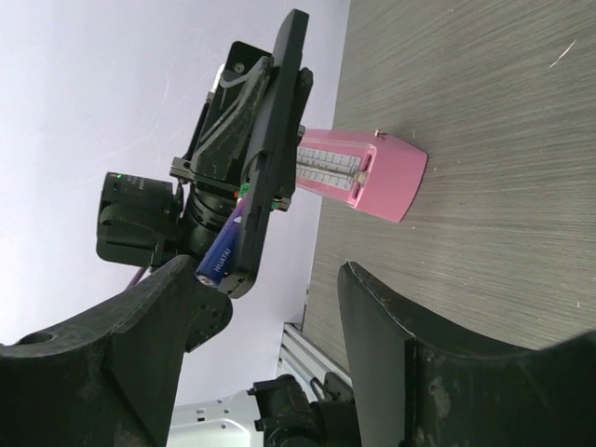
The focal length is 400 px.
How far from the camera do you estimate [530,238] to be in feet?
1.145

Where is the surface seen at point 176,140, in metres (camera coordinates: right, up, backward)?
(-0.222, 0.152, -0.720)

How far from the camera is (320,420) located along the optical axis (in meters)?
0.487

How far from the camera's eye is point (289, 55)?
7.79 inches

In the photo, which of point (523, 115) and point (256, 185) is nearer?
point (256, 185)

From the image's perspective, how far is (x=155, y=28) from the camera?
0.697 metres

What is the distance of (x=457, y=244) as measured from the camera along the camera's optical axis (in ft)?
1.392

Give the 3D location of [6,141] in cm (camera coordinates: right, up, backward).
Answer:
(-47.5, 13.5, -62.3)

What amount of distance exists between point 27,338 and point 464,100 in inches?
18.16

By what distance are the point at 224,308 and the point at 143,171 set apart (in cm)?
44.4

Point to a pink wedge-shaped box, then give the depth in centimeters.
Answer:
(360, 171), 48.7 centimeters

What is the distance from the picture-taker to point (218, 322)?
0.351 meters

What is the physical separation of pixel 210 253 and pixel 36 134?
64.4 centimetres

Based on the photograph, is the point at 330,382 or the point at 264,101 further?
the point at 330,382

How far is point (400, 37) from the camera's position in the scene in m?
0.575

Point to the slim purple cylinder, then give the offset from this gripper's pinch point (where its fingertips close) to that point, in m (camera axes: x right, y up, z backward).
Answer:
(217, 255), offset (-0.020, 0.005, -0.009)

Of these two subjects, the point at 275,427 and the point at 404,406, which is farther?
the point at 275,427

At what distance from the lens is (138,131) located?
0.696m

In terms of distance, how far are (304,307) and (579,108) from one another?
0.583 m
